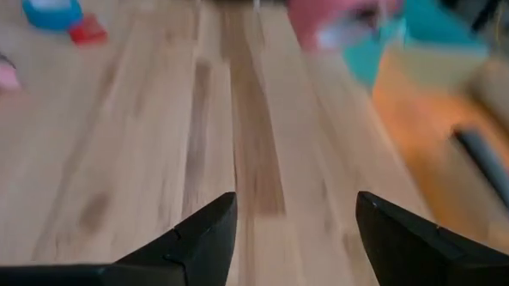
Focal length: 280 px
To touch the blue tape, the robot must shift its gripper 28.3 centimetres to the left, 9.1 centimetres up and 28.4 centimetres forward.
